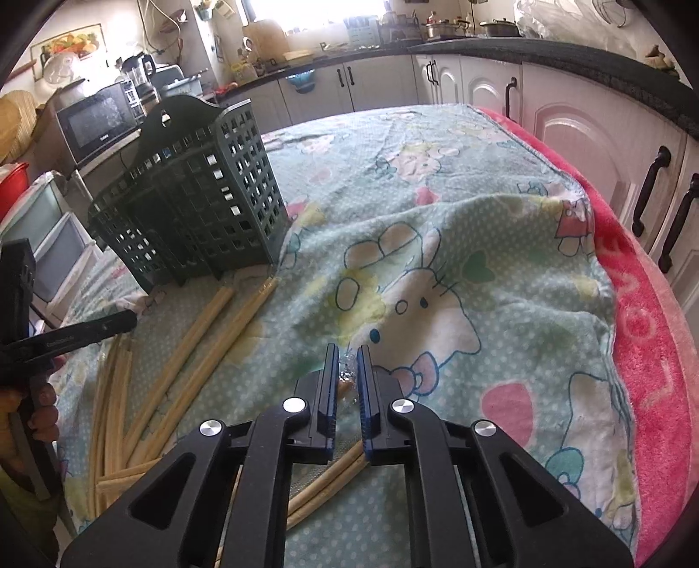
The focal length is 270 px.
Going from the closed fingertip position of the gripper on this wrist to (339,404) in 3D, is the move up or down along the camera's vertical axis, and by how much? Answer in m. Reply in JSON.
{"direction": "down", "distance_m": 0.023}

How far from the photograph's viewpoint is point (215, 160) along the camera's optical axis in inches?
5.47

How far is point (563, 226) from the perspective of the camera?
0.155 m

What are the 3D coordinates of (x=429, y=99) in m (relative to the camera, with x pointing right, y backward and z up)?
(0.431, -1.106, 0.984)

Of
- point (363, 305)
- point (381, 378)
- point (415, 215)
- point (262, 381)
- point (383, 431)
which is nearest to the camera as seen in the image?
point (383, 431)

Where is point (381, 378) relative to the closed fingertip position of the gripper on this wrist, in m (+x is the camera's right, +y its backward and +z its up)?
(0.012, 0.032, 0.002)

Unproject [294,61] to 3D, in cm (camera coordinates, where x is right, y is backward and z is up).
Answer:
(-37.7, -137.3, 160.4)

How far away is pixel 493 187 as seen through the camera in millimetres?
218

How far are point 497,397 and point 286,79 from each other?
1803mm

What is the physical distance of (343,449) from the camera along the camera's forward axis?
0.109 metres

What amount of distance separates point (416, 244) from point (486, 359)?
0.086 m

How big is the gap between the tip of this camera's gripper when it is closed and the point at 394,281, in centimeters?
5.6

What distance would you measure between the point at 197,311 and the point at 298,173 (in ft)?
0.711

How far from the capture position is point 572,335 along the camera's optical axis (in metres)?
0.106

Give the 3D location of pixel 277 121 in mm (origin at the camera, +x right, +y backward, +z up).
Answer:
(-456, -1472, 1083)

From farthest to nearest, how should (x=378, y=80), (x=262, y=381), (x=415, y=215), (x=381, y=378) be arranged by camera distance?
(x=378, y=80) → (x=415, y=215) → (x=262, y=381) → (x=381, y=378)

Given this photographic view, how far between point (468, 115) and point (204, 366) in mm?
553

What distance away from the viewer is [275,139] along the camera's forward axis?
47.7cm

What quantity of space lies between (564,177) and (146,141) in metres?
0.438

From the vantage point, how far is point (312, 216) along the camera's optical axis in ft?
0.755

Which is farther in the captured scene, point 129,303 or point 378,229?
point 129,303

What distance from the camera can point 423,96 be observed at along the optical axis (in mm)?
1202

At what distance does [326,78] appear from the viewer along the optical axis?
4.097ft

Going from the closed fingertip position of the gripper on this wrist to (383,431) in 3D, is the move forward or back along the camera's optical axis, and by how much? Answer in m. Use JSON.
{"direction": "back", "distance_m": 0.058}

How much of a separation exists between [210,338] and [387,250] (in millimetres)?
140

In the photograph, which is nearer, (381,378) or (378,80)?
(381,378)

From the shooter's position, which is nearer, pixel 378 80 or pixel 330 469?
pixel 330 469
